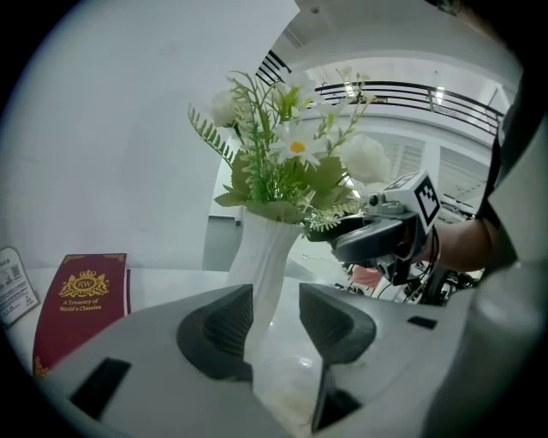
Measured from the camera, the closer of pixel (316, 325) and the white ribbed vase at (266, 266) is pixel (316, 325).
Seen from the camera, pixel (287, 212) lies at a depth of 122 mm.
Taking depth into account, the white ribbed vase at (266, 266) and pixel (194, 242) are 312 mm apart.
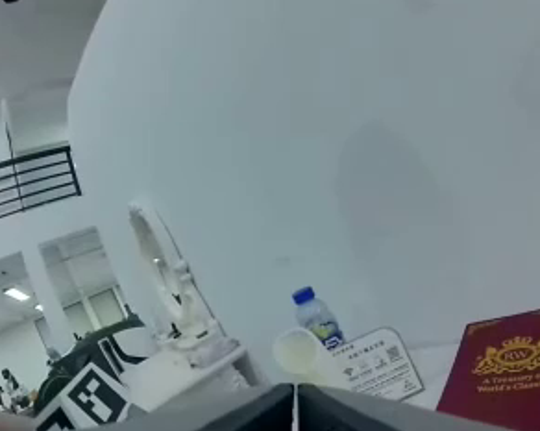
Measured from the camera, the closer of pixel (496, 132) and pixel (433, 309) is pixel (496, 132).
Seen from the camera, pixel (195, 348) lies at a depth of 1043 mm.
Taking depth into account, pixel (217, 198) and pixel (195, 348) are 633 mm apart.
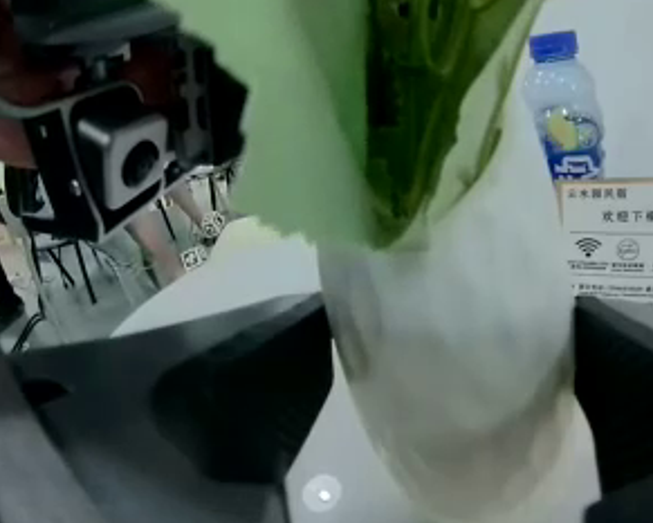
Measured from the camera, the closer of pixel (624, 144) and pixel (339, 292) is pixel (339, 292).
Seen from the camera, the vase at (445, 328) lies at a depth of 71 mm.
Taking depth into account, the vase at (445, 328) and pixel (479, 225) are 23 mm apart.
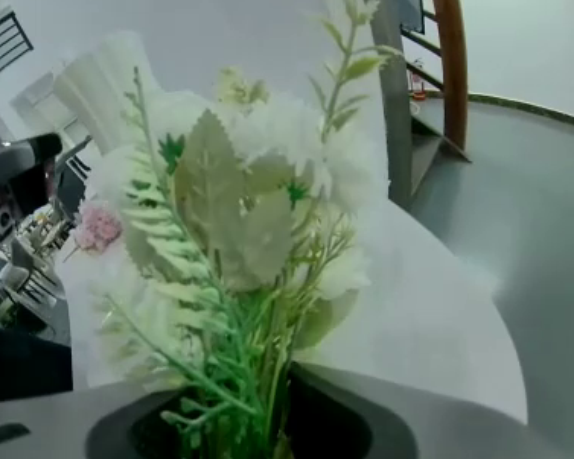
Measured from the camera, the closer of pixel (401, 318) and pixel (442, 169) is pixel (401, 318).
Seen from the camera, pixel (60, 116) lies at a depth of 2508 mm.
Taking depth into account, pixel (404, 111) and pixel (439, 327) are 449 mm apart.
